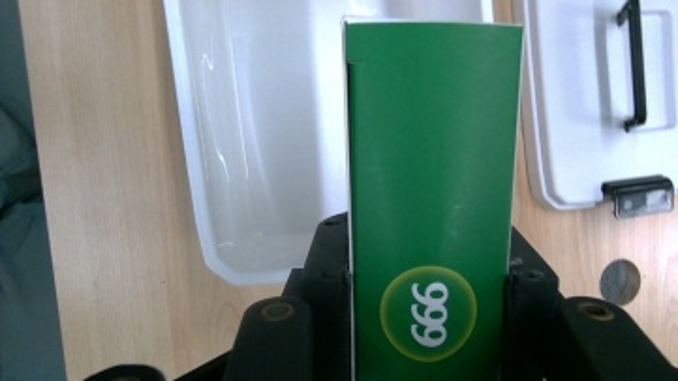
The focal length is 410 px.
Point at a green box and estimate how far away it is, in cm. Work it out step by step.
Position in the image: (432, 72)
Edge pixels: (352, 236), (508, 236)
Size in pixels = 508 − 352 = 156 px
True size ≈ 2.9 cm
Depth = focal length × true size ÷ size in pixels = 410 × 2.9 ÷ 156 = 7.6 cm
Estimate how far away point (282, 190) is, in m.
0.345
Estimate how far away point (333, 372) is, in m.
0.082
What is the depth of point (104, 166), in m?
0.317
